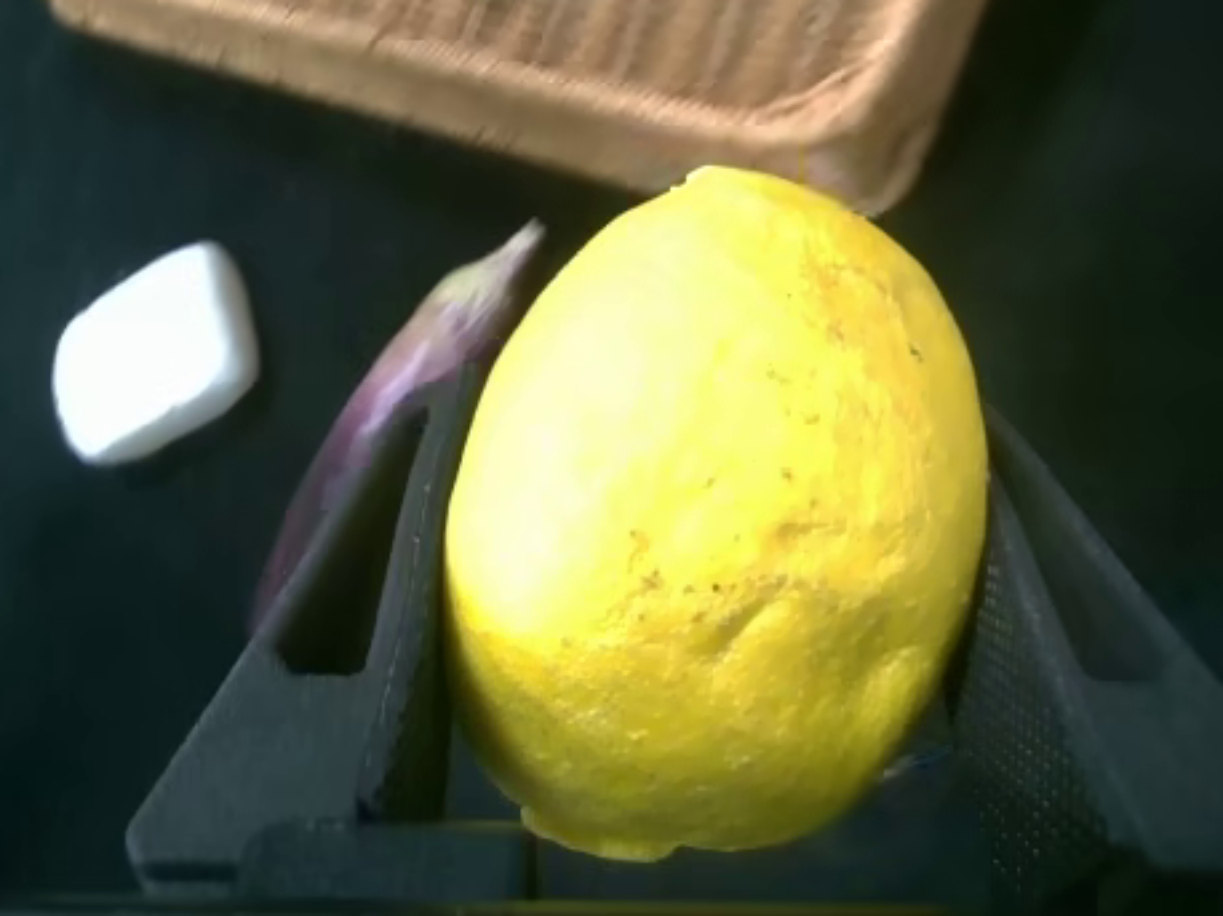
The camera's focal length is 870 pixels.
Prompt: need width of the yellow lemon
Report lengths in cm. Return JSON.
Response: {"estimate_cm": 6.3}

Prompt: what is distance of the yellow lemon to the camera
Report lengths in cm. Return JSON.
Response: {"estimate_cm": 9.1}

